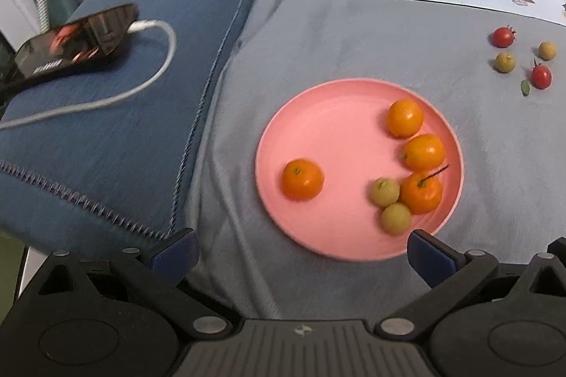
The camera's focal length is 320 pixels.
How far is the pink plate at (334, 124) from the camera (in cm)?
30.5
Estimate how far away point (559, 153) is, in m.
0.293
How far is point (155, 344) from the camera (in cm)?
4.9
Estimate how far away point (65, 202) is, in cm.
17.1
